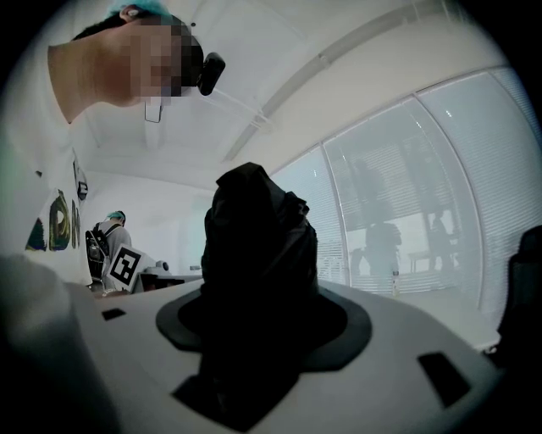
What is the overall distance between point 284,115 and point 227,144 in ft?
4.527

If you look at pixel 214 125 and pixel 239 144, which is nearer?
pixel 214 125

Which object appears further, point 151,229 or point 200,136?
point 200,136

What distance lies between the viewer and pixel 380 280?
75.3 cm

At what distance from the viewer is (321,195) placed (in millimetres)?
1265

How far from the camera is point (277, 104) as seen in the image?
1.827 m

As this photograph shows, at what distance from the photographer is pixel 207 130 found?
205.3 centimetres

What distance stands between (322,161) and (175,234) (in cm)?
249.7

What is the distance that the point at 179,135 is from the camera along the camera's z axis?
1.982 meters

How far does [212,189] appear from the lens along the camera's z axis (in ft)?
8.686

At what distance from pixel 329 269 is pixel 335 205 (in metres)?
0.609

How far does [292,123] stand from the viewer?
1652 millimetres

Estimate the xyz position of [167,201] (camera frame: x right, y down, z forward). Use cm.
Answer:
(-191.3, -27.9, 199.0)

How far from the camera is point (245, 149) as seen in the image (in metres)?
2.710

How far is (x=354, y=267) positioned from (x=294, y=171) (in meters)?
1.272

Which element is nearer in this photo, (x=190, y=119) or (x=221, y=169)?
(x=190, y=119)

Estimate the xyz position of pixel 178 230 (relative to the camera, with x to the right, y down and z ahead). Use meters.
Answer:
(-1.641, 0.245, 1.988)

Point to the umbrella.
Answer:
[257, 253]
